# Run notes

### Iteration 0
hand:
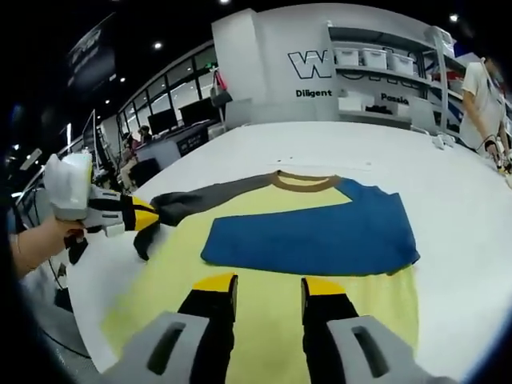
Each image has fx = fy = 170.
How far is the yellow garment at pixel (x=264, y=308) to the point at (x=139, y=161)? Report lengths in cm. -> The distance of the yellow garment at pixel (x=264, y=308) from the point at (x=139, y=161) is about 297.8cm.
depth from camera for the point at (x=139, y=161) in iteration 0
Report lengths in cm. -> The point at (x=139, y=161) in iteration 0 has a depth from the camera of 216.1cm.

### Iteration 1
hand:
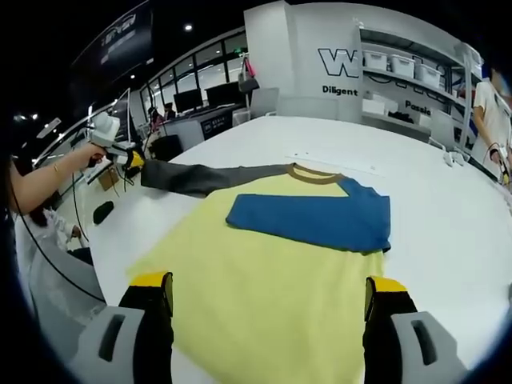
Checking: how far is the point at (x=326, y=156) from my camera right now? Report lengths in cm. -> The distance from the camera to the point at (x=326, y=156) is 46.8cm.
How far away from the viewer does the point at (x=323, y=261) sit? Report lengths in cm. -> The camera is separated from the point at (x=323, y=261) by 21.0cm.
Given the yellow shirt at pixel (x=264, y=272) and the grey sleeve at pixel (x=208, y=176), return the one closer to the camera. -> Of the yellow shirt at pixel (x=264, y=272) and the grey sleeve at pixel (x=208, y=176), the shallower in depth is the yellow shirt.
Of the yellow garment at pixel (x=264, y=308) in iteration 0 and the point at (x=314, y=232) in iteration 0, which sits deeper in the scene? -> Between the yellow garment at pixel (x=264, y=308) in iteration 0 and the point at (x=314, y=232) in iteration 0, the object deeper in the scene is the point at (x=314, y=232) in iteration 0.

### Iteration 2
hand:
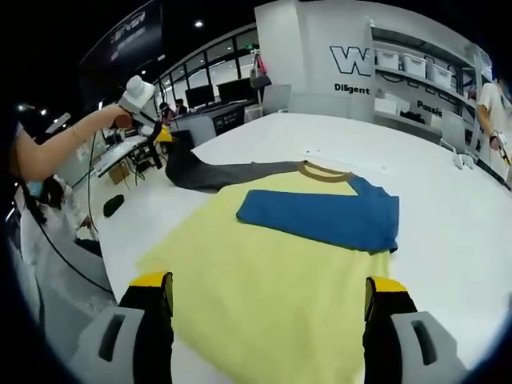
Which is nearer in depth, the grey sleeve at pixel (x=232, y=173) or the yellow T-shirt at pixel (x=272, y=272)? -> Between the grey sleeve at pixel (x=232, y=173) and the yellow T-shirt at pixel (x=272, y=272), the one more in the foreground is the yellow T-shirt.
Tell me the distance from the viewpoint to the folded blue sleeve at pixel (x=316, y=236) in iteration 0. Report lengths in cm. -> Along the camera's viewing axis, the folded blue sleeve at pixel (x=316, y=236) in iteration 0 is 20.3cm out.
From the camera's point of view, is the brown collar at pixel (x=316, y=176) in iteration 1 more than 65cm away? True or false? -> false
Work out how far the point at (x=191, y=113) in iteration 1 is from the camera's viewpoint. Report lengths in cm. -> The point at (x=191, y=113) in iteration 1 appears at a camera distance of 221.3cm.
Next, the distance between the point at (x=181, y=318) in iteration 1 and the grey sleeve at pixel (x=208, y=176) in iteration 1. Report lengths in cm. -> The distance separating the point at (x=181, y=318) in iteration 1 and the grey sleeve at pixel (x=208, y=176) in iteration 1 is roughly 33.8cm.
